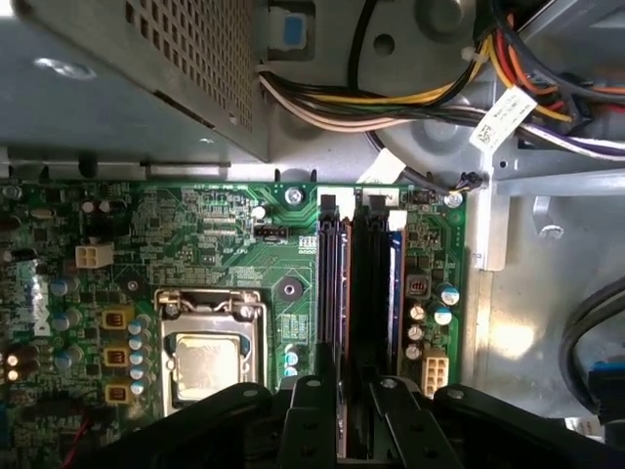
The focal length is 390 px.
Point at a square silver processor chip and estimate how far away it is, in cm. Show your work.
Position in the image: (207, 357)
Opposite edges: (176, 367), (240, 367)
Size in the image = 240 - 176 = 64 px
Physical size ≈ 3.1 cm
Depth = focal length × physical size / size in the image = 390 × 3.1 / 64 = 18.9 cm
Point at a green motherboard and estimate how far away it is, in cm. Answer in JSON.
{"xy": [159, 293], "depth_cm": 17.9}
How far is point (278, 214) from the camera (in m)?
0.18
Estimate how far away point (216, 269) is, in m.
0.18
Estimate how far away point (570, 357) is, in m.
0.19
